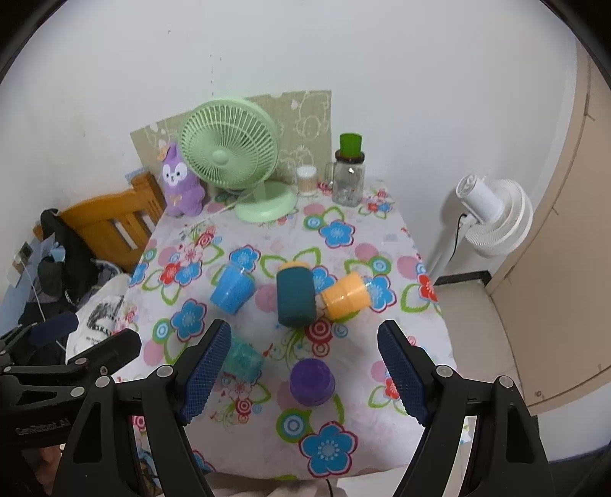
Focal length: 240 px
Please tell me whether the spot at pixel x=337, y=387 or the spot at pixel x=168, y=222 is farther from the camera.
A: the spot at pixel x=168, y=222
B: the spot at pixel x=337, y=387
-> A: the spot at pixel x=168, y=222
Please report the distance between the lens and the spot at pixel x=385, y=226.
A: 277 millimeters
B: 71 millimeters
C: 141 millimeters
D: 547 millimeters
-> D: 547 millimeters
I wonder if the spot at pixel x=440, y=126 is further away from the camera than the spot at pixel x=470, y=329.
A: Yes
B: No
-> B: No
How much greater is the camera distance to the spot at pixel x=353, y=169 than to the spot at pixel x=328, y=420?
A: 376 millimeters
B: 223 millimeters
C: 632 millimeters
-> B: 223 millimeters
